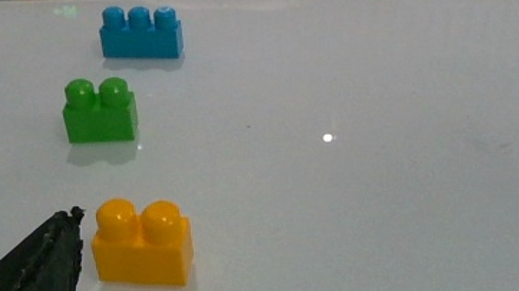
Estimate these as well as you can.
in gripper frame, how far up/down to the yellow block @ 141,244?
Down by 21.9 cm
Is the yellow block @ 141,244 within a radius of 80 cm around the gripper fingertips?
Yes
